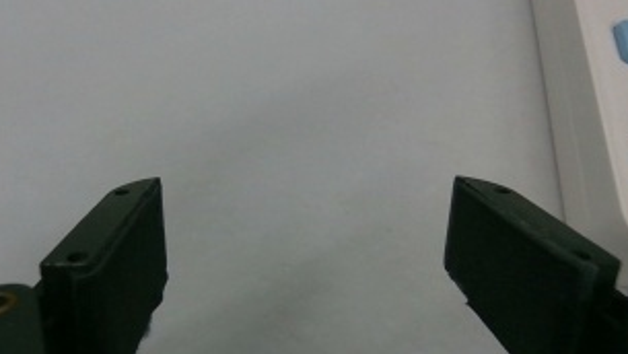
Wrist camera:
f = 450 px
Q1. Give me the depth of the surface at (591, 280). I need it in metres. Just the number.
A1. 0.069

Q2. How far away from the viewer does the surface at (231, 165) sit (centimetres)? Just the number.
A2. 16.3

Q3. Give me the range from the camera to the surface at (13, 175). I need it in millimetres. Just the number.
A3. 157

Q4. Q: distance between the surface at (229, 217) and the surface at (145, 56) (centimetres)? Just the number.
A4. 8.6

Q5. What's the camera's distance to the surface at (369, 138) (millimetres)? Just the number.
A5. 170

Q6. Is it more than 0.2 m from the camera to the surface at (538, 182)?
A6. No.

